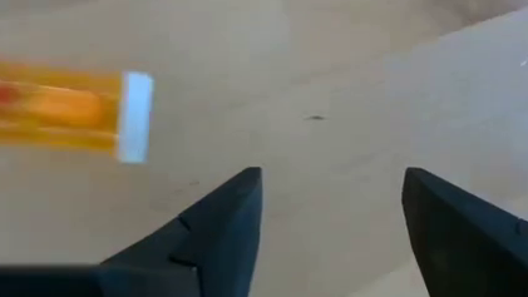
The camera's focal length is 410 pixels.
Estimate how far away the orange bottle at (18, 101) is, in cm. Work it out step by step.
Real span ≈ 2.2 cm
Edge pixels: (15, 143), (22, 64)
Apparent span = √((22 - 15)² + (143 - 64)²) = 79 px
Distance = focal length × real span / apparent span = 410 × 2.2 / 79 = 11.4 cm
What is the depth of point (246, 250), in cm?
8.7
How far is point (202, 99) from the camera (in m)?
0.139
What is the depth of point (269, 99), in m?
0.150
